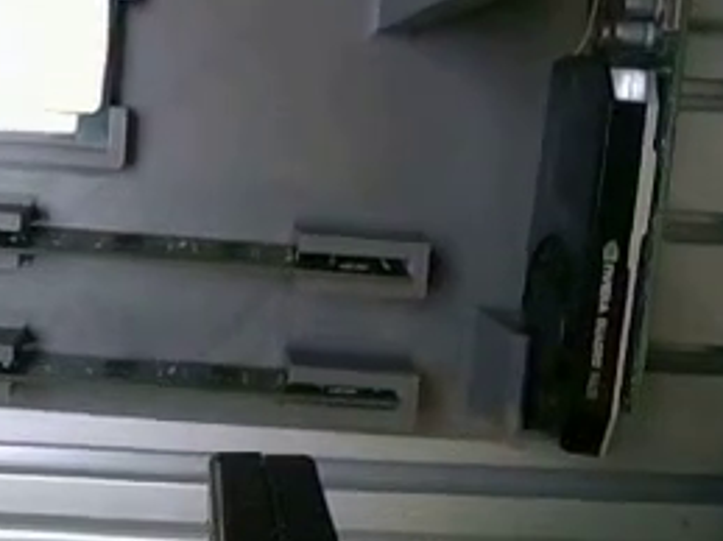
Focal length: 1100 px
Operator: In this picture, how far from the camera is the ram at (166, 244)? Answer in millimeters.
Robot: 311 mm
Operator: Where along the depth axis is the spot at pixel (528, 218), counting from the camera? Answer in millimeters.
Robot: 326 mm
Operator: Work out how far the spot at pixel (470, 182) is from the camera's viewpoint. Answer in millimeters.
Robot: 323 mm
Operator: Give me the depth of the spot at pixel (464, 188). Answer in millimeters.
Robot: 323 mm
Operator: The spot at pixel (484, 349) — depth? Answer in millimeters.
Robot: 318 mm
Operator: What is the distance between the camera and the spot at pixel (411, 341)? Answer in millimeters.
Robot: 326 mm
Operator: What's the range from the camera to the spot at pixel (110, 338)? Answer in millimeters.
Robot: 315 mm
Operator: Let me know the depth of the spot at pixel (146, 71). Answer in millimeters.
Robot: 305 mm
